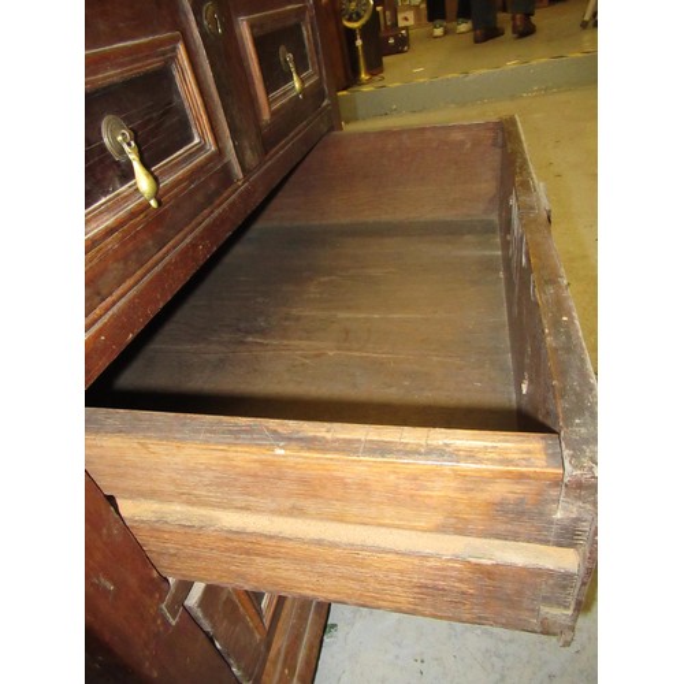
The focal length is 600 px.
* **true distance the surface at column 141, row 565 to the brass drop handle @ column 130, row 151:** 35.7 cm
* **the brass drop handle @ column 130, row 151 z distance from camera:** 49.9 cm
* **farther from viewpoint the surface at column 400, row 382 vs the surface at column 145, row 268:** the surface at column 400, row 382
